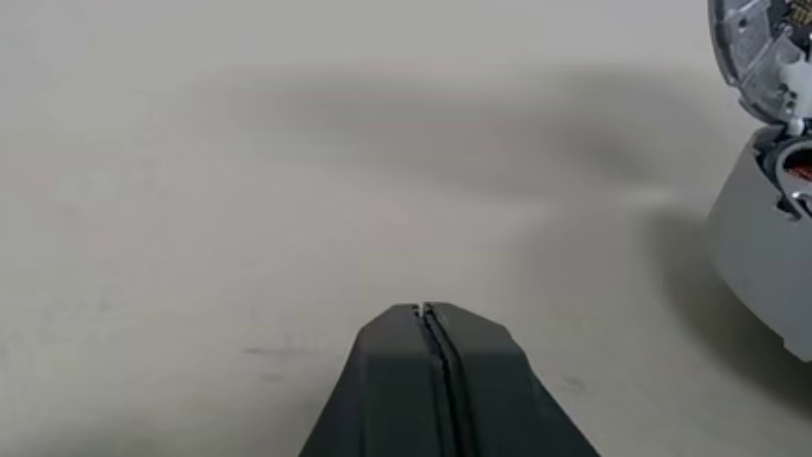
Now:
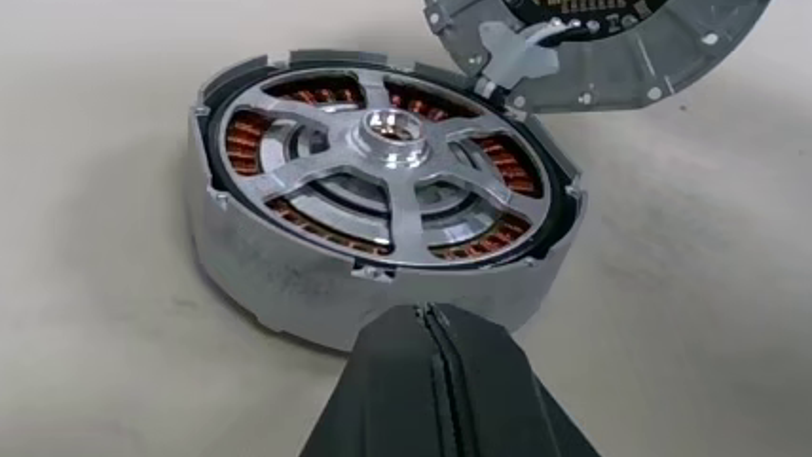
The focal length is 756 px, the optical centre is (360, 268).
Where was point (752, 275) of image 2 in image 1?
out of view
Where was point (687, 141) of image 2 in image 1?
out of view
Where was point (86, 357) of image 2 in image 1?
hidden
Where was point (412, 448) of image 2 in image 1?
on the gripper
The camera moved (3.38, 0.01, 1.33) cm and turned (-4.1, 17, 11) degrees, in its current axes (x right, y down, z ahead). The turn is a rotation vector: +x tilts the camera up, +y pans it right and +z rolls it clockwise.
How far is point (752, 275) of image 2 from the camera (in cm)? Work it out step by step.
Match in image 1: out of view, so can't triangulate
Depth by eye ≈ 21.1 cm
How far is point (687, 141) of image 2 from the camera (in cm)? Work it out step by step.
Match in image 1: out of view, so can't triangulate
Depth by eye ≈ 26.6 cm
